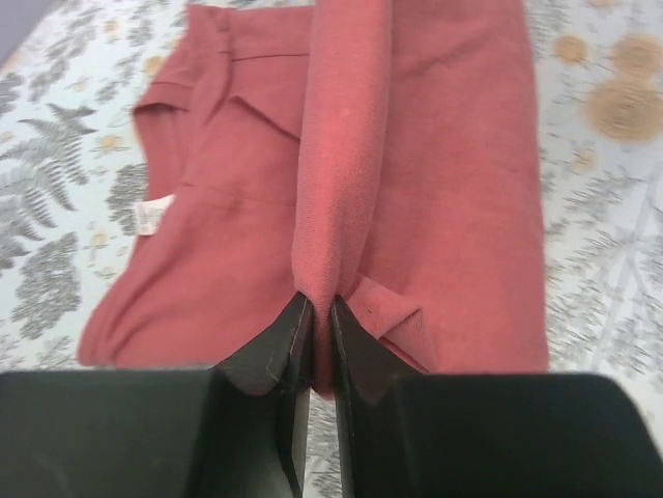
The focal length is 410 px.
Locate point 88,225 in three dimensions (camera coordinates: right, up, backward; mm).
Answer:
(-168, 19, -288)

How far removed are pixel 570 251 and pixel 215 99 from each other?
0.820 ft

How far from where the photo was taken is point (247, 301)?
0.230 meters

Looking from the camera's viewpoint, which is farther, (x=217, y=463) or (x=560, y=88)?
(x=560, y=88)

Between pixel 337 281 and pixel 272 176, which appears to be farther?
pixel 272 176

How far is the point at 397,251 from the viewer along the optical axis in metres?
0.173

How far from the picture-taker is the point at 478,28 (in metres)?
0.203

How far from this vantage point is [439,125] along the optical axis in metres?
0.191

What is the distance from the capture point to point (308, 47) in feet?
0.949

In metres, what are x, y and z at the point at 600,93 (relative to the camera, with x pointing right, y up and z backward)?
(0.173, 0.099, -0.250)

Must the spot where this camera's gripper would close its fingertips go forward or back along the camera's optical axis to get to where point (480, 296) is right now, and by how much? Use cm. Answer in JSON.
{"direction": "forward", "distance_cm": 1.9}

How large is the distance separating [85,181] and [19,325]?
0.362 ft

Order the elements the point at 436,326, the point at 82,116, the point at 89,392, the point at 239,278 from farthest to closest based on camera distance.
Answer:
1. the point at 82,116
2. the point at 239,278
3. the point at 436,326
4. the point at 89,392

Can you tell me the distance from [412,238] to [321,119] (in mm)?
68

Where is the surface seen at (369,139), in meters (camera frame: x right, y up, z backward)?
(0.016, 0.038, -0.138)

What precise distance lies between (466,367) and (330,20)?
0.142 meters

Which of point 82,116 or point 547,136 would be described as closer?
point 547,136

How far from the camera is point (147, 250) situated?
0.248m

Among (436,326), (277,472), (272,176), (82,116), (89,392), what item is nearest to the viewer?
(89,392)

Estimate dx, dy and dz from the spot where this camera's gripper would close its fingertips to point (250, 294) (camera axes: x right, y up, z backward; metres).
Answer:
(-0.040, -0.006, -0.083)

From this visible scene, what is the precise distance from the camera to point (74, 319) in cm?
26.7

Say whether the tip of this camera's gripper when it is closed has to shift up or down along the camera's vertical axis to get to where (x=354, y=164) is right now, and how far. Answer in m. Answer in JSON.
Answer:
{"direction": "up", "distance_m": 0.047}

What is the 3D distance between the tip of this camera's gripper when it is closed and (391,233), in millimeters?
47

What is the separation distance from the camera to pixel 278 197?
254 millimetres

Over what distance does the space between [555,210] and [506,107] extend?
0.075m

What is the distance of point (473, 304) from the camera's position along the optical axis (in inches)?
6.56

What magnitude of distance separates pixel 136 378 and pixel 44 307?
0.298 meters
